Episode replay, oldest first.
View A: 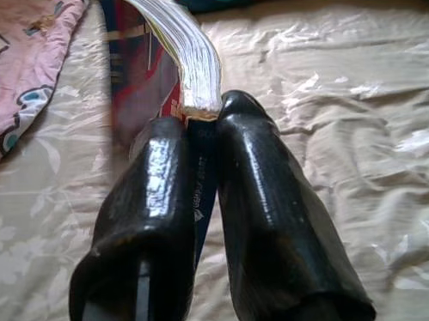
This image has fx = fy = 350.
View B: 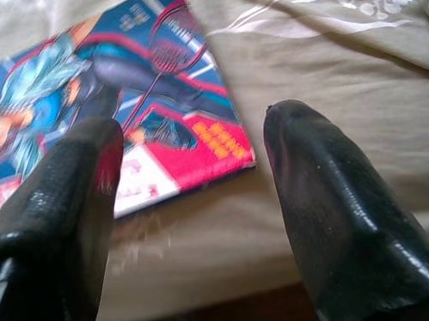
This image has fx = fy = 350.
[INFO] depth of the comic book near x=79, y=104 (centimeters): 24.6
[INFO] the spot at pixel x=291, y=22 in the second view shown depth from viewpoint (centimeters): 25.1
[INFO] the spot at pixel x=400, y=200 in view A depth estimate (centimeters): 50.0
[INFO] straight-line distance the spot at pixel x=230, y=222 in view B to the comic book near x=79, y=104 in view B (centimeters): 13.9
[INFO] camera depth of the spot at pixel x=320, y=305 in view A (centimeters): 7.0
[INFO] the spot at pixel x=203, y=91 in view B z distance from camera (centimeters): 23.9
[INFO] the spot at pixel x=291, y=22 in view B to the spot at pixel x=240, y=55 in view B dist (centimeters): 4.4
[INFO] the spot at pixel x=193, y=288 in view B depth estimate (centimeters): 23.3
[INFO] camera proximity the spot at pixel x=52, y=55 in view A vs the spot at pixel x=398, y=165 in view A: spot at pixel x=398, y=165 in view A
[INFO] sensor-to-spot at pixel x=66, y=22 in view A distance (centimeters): 87.6
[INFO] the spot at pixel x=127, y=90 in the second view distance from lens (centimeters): 24.6
